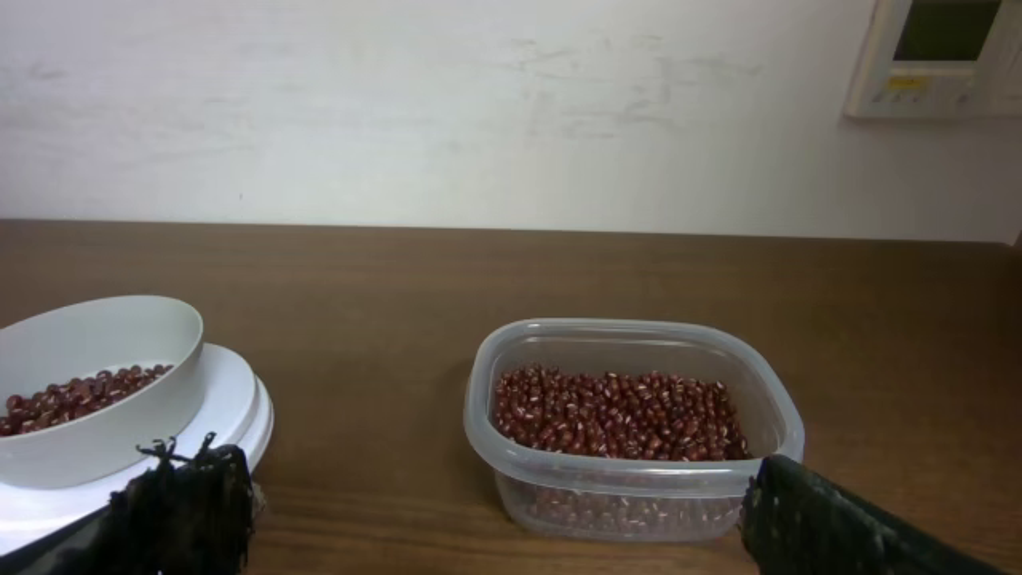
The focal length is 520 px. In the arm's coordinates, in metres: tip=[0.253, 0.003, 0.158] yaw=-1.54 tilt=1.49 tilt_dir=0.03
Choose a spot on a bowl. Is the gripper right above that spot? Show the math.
Bowl: pixel (577, 495)
Where the gripper would land: below the picture
Offset right in the picture: about 0.030 m
Offset up in the picture: about 0.095 m
Picture right, in the arm's axes = (cos(yaw), sin(yaw)) = (cos(-1.54), sin(-1.54)) = (0.031, -1.000)
Picture up, in the arm's axes = (-sin(yaw), cos(yaw)) = (1.000, 0.031)
Move = offset right * picture right + offset up * picture up = 0.030 * (0.031, -1.000) + 0.095 * (1.000, 0.031) = (0.096, -0.027) m
New position = tip + move = (0.253, 0.003) + (0.096, -0.027) = (0.349, -0.024) m
Distance to move = sqrt(0.096^2 + (-0.027)^2) = 0.100 m
Lined up (within 0.02 m)? 0.100 >= 0.02, so no
